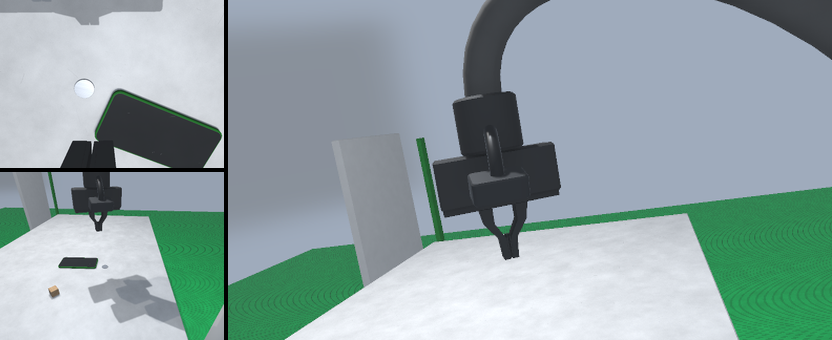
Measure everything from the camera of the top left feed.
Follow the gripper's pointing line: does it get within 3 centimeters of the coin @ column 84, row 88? no
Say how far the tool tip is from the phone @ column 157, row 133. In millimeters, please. 194 millimeters
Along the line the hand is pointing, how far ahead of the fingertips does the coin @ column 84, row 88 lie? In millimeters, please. 165 millimeters
